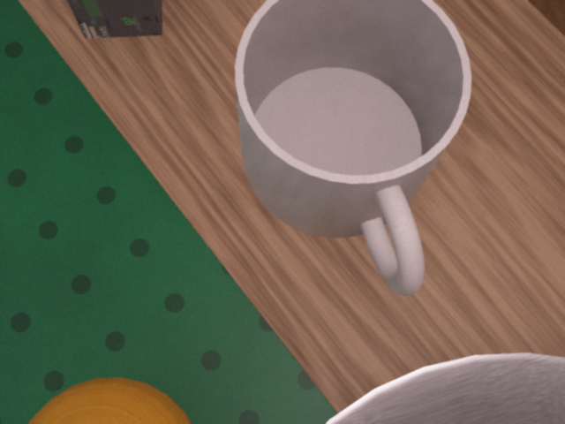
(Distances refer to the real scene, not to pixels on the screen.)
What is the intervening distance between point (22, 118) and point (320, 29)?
0.147 meters

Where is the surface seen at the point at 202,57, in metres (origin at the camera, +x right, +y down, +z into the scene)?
(-0.039, -0.075, 0.339)

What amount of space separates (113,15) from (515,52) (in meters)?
0.195

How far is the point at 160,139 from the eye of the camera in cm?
32.7

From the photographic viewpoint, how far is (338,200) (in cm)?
26.2

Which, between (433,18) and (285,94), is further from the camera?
(285,94)

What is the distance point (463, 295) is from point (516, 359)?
0.039 metres

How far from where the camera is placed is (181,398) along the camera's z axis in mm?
296

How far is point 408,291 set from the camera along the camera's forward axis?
0.260 meters

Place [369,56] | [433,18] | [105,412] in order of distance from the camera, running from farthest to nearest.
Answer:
[369,56] → [433,18] → [105,412]

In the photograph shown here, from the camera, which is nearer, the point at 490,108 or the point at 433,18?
the point at 433,18

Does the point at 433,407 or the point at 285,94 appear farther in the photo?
the point at 285,94

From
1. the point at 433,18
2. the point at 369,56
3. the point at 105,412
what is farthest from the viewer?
the point at 369,56

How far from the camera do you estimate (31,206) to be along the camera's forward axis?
319 mm

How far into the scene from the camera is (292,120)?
0.326 m

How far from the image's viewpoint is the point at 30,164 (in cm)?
32.4

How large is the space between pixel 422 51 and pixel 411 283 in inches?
3.89

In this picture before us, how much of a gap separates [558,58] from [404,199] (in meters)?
0.148

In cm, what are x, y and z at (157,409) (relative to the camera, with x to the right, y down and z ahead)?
(-4.4, 7.0, 24.7)

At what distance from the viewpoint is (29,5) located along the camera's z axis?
34.5cm

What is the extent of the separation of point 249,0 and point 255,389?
0.619ft

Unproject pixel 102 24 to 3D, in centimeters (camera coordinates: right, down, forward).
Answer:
(-8.5, -8.9, 32.9)

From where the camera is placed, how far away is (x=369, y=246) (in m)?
0.293
